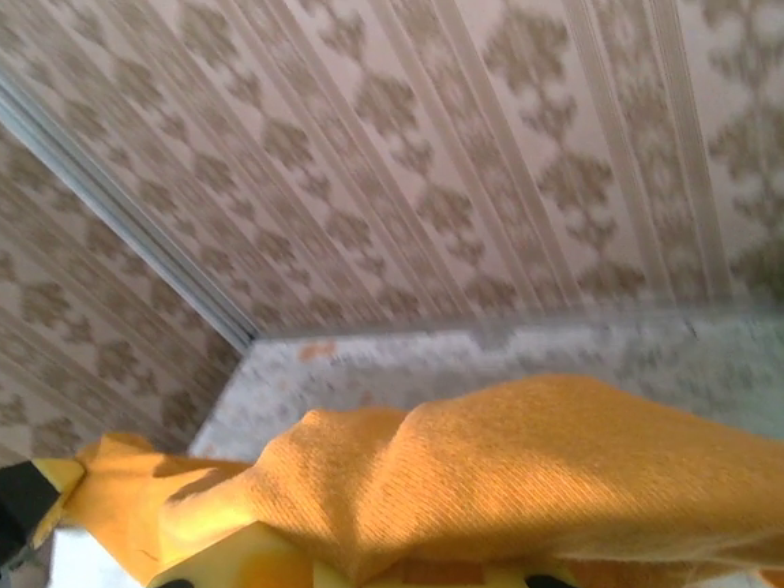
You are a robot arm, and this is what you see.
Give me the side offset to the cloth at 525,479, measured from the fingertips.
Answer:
2.1 centimeters to the right.
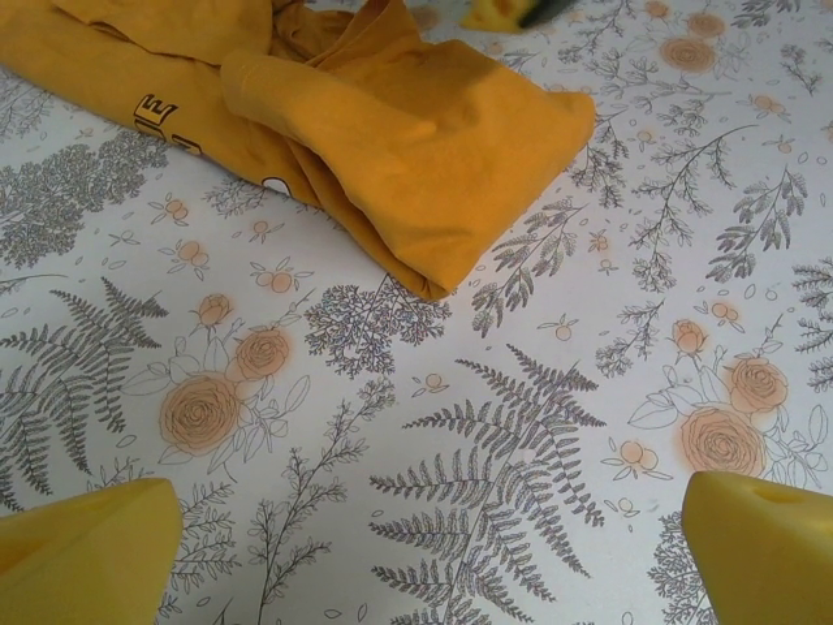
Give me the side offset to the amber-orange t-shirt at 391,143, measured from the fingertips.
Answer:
1.8 centimeters to the left.
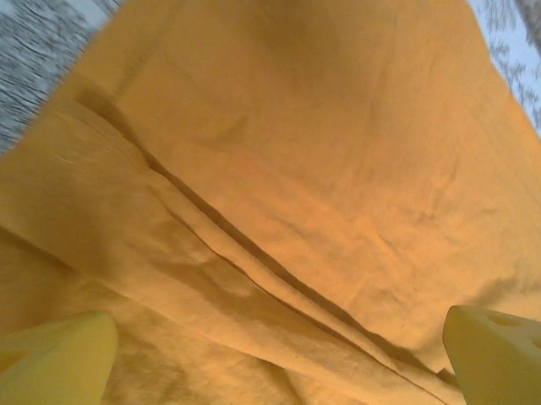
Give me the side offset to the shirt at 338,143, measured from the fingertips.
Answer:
3.4 centimeters to the right.
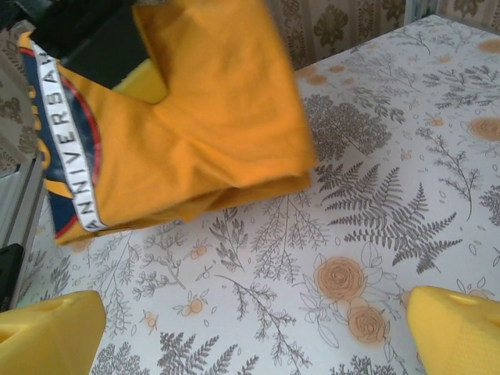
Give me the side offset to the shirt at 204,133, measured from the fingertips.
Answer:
3.4 centimeters to the left.
